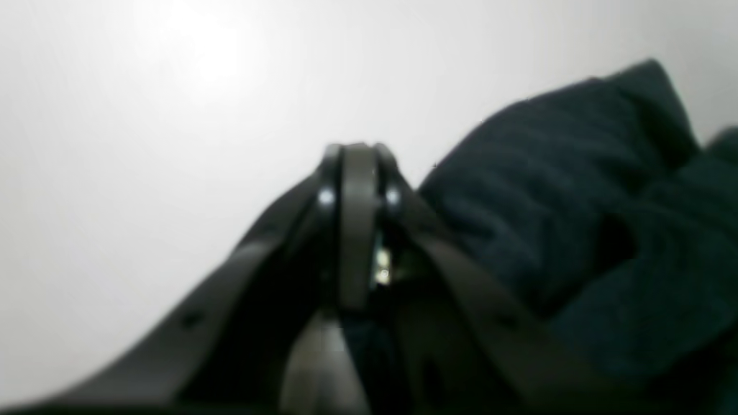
Q: Of the spot at pixel (161,376) and the spot at pixel (58,149), which is a longer way from the camera?
A: the spot at pixel (58,149)
Q: depth from camera for the white table at (99,116)
Spell it out.
A: ten centimetres
Q: Estimate the camera's range to the spot at pixel (24,281). Spell it out.
A: ten centimetres
Q: Need depth of the spot at pixel (304,139) from the camera. Spell it out.
A: eleven centimetres
Q: How far back from the lens is the spot at pixel (24,70)? Spell it out.
A: nine centimetres
Q: The spot at pixel (562,22) or the spot at pixel (148,225): which one is nearer the camera?
A: the spot at pixel (148,225)
